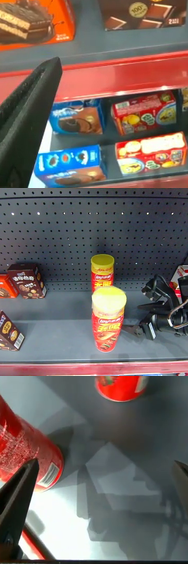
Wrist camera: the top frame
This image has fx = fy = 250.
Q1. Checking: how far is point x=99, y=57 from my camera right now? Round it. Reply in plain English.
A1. From where the picture was taken, point x=99, y=57 is about 24 cm away.

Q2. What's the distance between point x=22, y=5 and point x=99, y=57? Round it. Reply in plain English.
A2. Straight-line distance, point x=22, y=5 to point x=99, y=57: 8 cm.

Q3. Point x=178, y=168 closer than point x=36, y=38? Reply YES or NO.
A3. NO.

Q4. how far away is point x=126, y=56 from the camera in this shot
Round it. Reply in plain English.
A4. The camera is separated from point x=126, y=56 by 24 cm.

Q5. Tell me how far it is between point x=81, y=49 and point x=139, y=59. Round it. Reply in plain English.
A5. The distance of point x=81, y=49 from point x=139, y=59 is about 6 cm.

